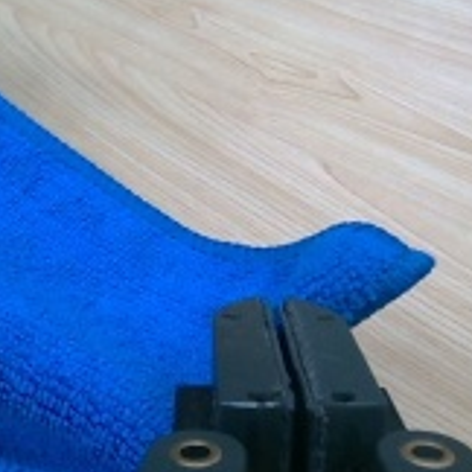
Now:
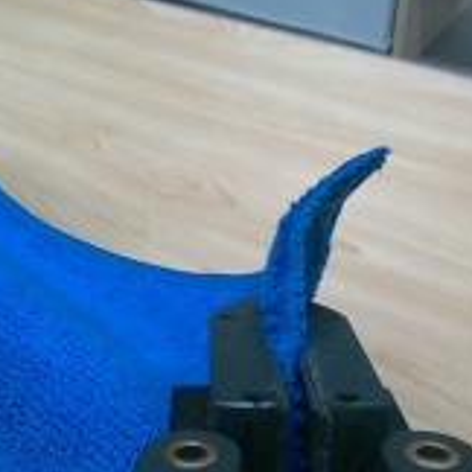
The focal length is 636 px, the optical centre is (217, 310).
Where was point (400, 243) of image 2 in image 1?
out of view
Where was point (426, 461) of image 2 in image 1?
on the gripper
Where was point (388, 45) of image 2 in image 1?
hidden
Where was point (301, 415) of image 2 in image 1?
on the gripper
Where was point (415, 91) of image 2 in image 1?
out of view
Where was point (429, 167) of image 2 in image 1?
out of view
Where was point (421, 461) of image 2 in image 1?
on the gripper
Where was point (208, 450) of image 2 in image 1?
on the gripper
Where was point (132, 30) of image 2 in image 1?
out of view
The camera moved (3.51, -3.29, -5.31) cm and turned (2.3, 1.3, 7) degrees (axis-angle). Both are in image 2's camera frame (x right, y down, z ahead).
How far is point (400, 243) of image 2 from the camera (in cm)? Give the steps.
Match in image 1: out of view, so can't triangulate
Depth by eye ~ 31.1 cm
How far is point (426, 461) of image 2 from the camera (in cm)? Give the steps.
Match in image 1: it moves with the camera, so can't triangulate
Depth by eye ~ 6.8 cm
